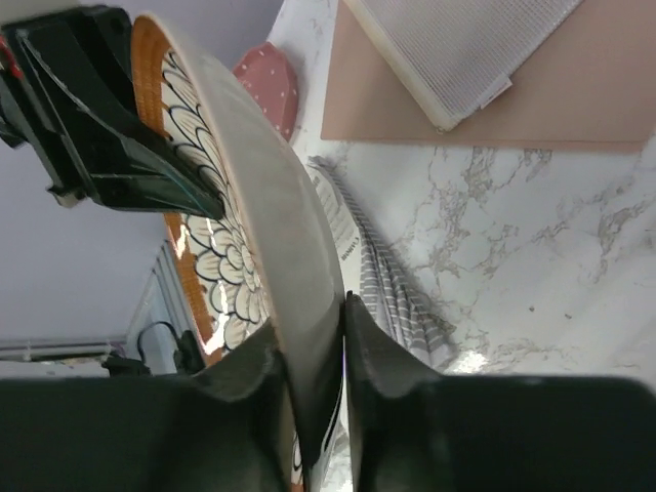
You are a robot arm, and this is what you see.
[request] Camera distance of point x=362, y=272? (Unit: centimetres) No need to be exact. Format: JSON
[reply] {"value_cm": 36}
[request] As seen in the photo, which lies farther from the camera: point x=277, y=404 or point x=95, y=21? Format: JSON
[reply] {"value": "point x=95, y=21"}
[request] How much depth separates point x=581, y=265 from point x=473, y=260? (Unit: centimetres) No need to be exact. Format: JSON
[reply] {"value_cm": 6}
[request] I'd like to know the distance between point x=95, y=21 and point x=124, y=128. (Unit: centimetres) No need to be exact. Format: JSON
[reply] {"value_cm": 6}
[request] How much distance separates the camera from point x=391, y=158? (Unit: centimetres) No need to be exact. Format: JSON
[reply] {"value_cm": 38}
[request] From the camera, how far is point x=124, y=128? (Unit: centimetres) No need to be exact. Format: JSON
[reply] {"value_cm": 21}
